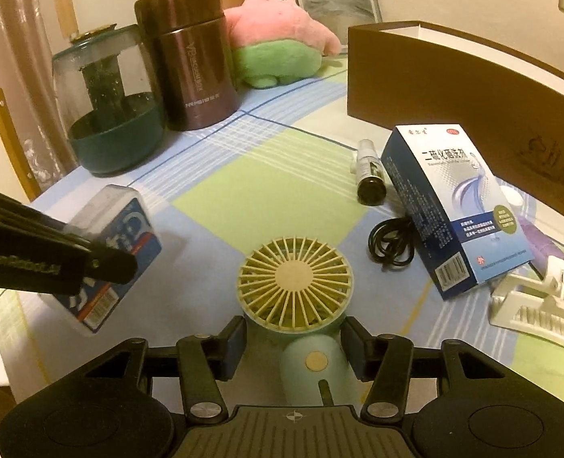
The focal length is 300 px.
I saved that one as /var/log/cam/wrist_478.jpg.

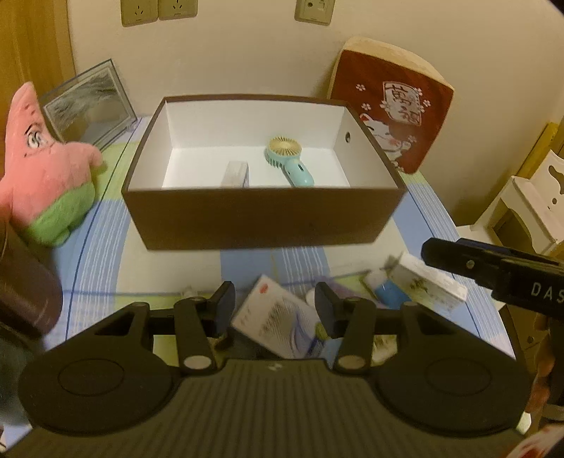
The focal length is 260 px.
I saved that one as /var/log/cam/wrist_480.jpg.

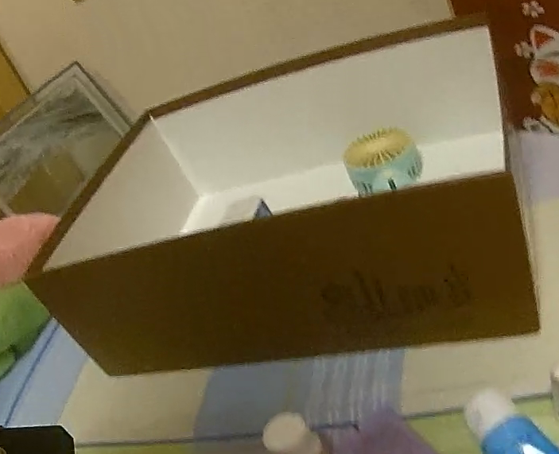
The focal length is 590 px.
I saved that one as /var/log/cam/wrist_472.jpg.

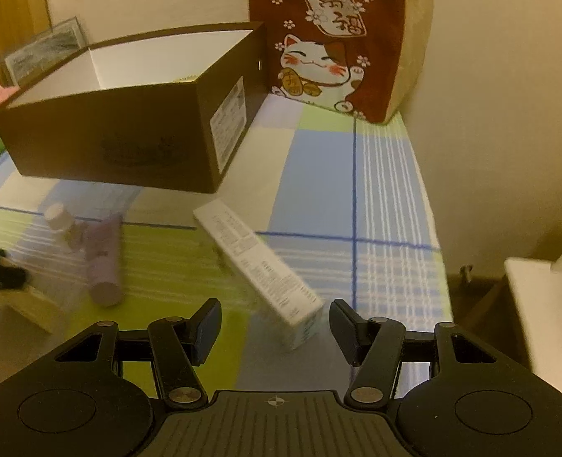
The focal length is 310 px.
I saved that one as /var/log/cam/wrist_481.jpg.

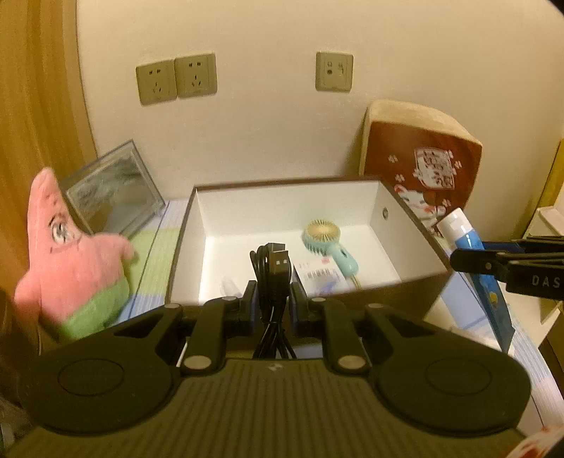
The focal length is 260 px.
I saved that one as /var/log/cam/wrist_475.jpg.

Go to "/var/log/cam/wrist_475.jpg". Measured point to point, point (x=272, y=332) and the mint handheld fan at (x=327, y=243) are 323 millimetres apart.
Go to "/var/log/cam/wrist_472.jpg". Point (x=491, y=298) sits 319 millimetres from the camera.
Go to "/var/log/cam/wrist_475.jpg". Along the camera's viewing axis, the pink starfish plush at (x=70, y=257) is 266 millimetres out.
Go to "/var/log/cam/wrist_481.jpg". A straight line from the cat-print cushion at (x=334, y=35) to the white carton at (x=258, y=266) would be 315 millimetres long.
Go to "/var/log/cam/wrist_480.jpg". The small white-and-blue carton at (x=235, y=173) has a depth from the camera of 375 millimetres.
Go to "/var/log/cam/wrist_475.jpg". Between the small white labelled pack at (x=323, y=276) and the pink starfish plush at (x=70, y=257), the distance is 353 millimetres.
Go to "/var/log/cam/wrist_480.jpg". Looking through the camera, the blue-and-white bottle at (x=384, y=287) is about 323 millimetres away.
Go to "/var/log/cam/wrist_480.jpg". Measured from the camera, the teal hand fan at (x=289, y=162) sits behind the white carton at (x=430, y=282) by 130 millimetres.
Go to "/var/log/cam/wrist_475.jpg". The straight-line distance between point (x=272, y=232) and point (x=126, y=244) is 273 millimetres.
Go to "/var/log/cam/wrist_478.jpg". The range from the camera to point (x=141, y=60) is 259 millimetres.
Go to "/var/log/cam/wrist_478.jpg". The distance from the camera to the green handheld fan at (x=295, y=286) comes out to 135 millimetres.
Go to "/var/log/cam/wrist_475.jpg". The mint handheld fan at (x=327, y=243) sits 442 millimetres from the camera.
